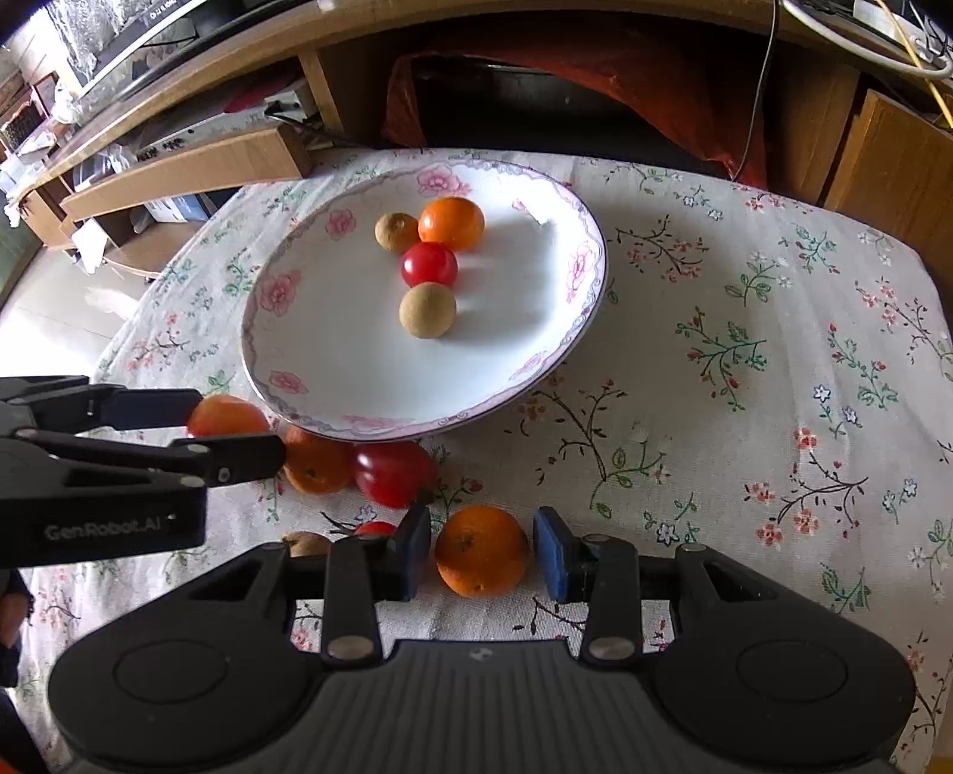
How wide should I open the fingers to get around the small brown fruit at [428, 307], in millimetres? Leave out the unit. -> 26
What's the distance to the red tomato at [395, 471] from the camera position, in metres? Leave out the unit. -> 0.165
